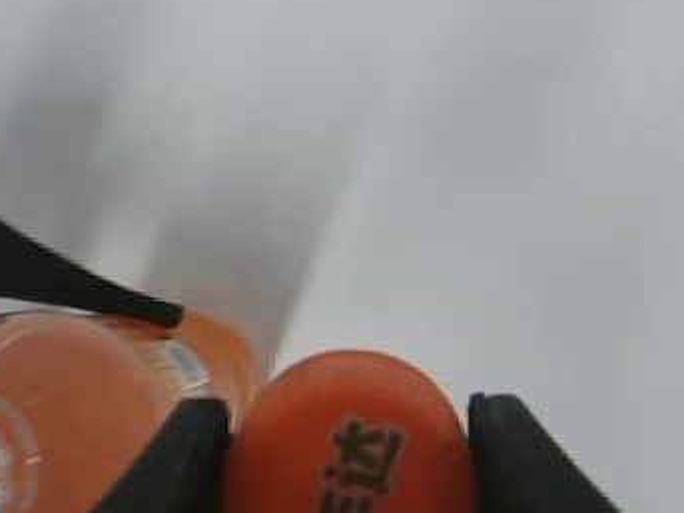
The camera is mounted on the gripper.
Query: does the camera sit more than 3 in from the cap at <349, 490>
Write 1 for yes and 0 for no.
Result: 1
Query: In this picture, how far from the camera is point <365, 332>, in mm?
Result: Depth: 396 mm.
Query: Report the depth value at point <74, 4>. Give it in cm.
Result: Maybe 40.9 cm.
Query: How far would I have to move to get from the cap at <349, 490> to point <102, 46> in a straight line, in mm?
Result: They're about 340 mm apart.
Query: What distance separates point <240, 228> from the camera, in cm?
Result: Approximately 40.1 cm.
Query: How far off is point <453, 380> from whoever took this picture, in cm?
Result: Looks like 39.3 cm.
